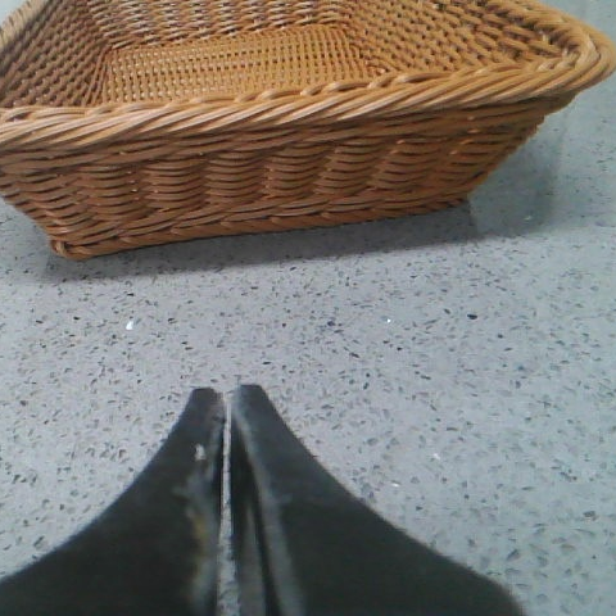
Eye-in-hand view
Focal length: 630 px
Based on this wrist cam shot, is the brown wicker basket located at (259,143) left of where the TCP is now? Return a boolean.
False
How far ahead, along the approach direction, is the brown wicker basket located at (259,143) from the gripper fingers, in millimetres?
113 mm.
